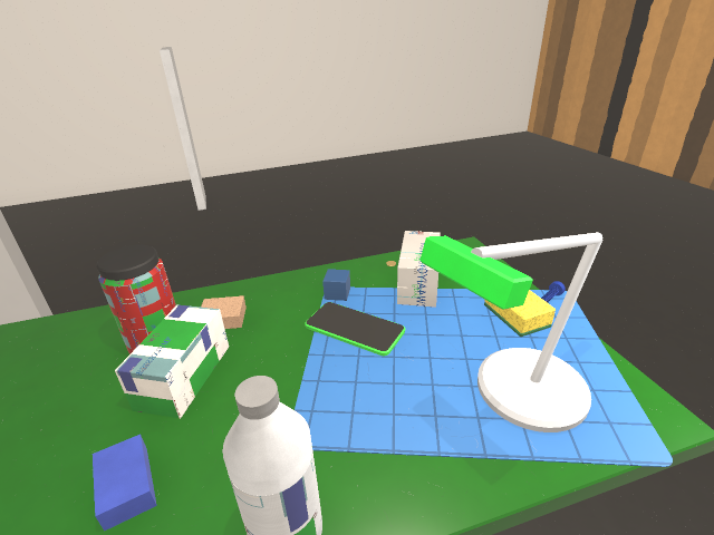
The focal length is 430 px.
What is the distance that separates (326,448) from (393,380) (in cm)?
12.8

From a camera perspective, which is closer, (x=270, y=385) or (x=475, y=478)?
(x=270, y=385)

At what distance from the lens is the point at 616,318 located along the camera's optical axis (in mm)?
1855

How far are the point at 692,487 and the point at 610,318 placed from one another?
0.780 metres

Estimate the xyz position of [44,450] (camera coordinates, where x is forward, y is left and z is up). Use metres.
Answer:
(0.485, 0.354, -0.208)

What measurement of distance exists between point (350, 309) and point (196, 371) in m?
0.244

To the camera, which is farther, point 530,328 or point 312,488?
point 530,328

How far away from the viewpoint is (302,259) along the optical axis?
239.2 centimetres

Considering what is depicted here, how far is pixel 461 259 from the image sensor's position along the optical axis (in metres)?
0.339

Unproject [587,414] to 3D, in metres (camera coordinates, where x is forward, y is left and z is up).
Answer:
(0.489, -0.262, -0.167)

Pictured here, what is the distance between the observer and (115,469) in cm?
43.4

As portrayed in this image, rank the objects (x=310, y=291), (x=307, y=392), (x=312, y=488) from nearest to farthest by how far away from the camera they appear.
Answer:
1. (x=312, y=488)
2. (x=307, y=392)
3. (x=310, y=291)

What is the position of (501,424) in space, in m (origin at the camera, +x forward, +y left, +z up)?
(0.493, -0.166, -0.180)

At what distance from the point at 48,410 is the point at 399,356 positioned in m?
0.452

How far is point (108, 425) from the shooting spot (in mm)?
513

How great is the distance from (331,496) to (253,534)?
0.314ft

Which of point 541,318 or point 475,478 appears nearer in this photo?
point 475,478

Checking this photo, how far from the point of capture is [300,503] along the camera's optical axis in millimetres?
341

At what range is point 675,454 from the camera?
45.7 cm

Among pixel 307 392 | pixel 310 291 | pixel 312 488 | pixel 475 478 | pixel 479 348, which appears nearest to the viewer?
pixel 312 488

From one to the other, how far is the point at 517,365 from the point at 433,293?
0.174 meters

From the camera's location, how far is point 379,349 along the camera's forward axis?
59.6cm

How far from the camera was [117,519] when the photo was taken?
40.9 centimetres
